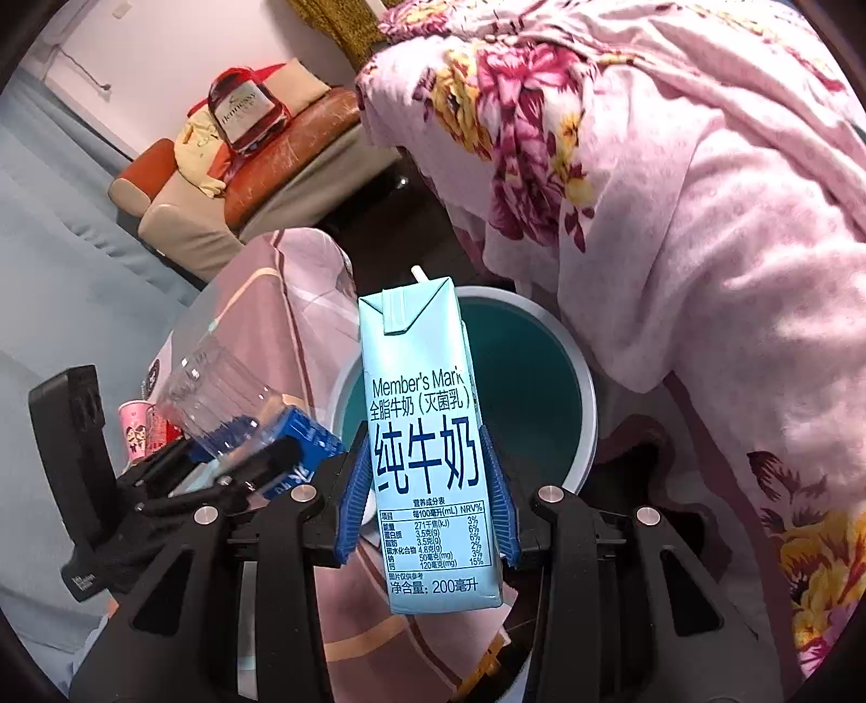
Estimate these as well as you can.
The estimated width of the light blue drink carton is 0.036 m.
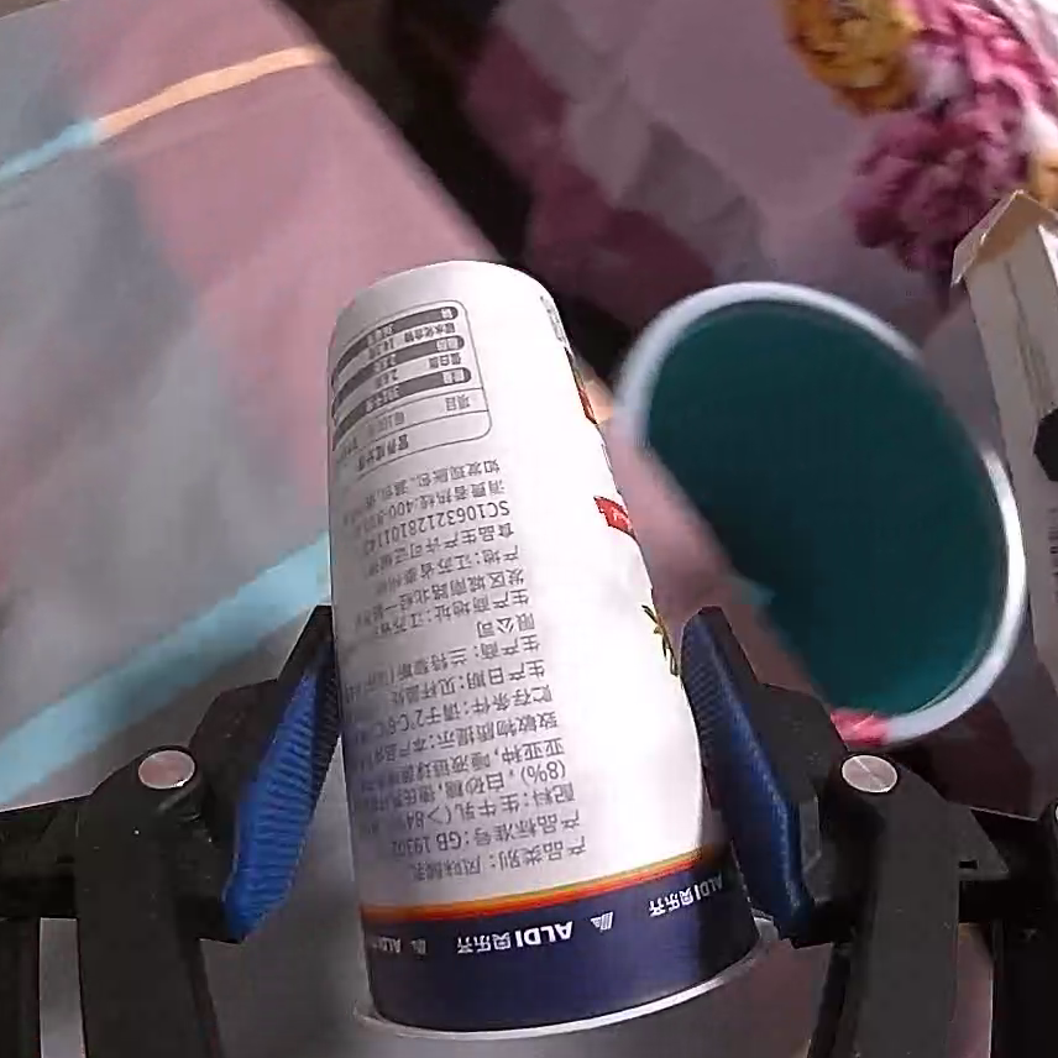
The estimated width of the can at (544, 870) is 0.046 m.
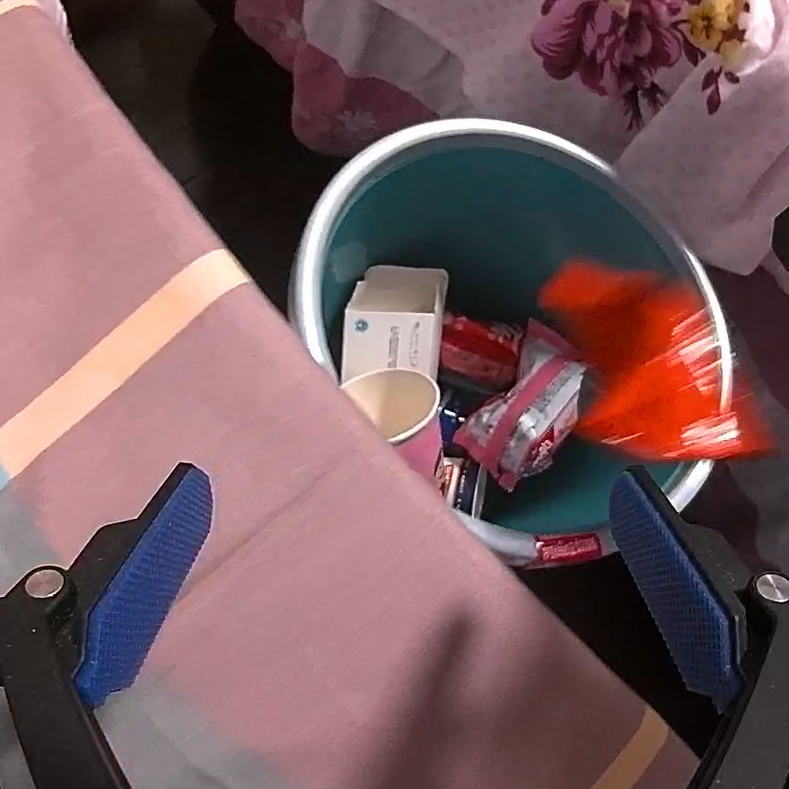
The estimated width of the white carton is 0.066 m.
